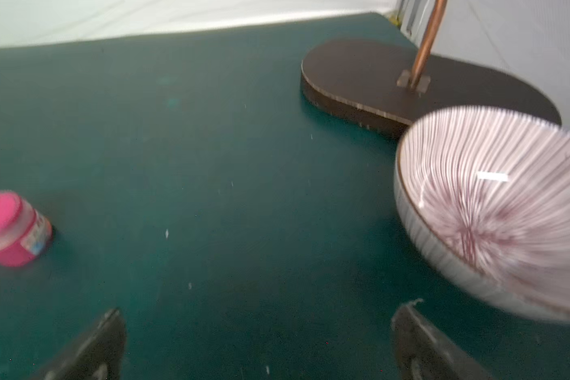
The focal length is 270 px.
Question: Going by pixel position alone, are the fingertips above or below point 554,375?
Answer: Above.

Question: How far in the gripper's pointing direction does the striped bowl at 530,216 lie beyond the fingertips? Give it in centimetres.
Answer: 7.1cm.

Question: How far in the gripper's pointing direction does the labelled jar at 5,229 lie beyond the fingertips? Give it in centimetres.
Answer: 7.1cm.

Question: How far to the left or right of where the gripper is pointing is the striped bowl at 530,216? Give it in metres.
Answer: 0.163m right.

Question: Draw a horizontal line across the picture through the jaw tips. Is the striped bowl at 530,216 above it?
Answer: Yes.

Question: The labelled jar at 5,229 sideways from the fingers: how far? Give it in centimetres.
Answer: 15.6cm left.

